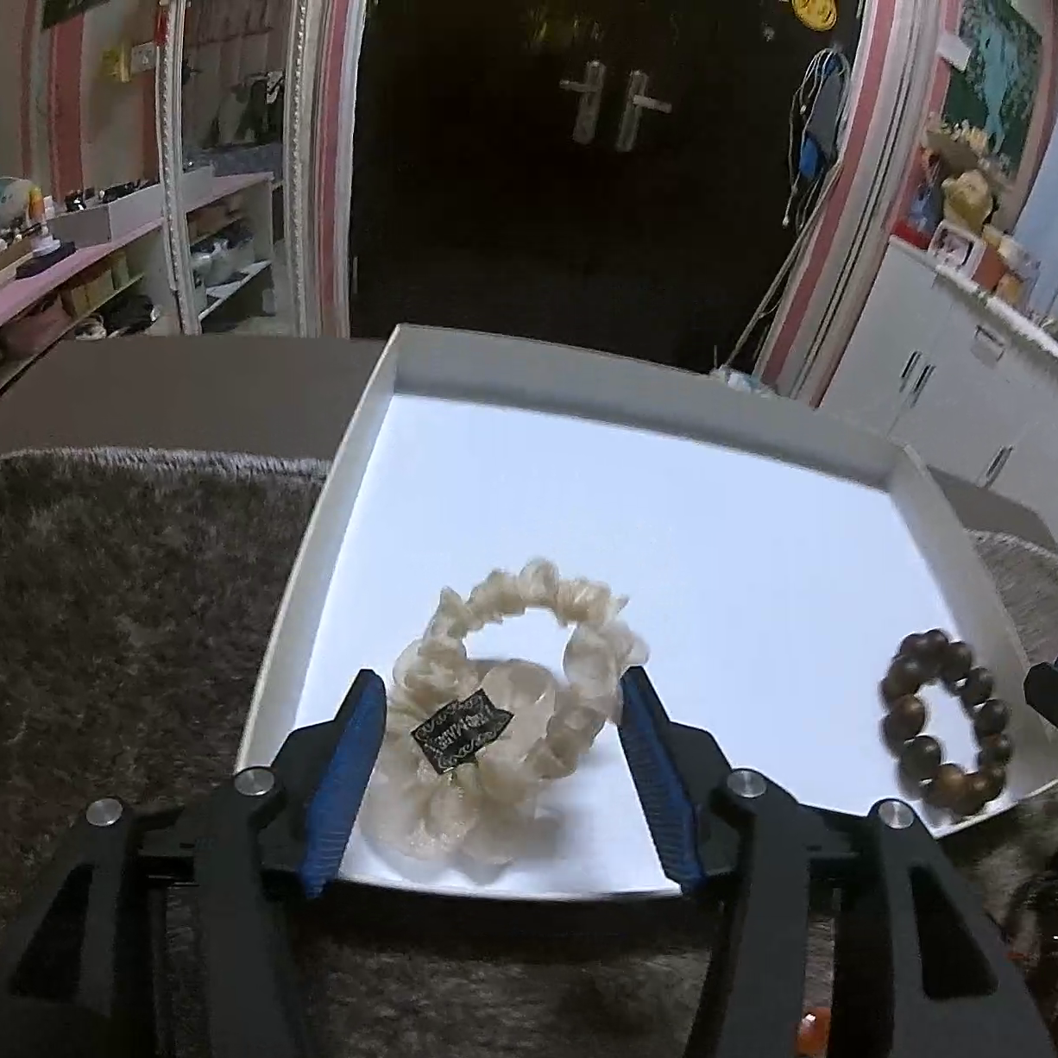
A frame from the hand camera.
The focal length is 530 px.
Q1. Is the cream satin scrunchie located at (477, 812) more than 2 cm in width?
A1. Yes.

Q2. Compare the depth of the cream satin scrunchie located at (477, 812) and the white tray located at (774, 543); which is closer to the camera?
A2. cream satin scrunchie

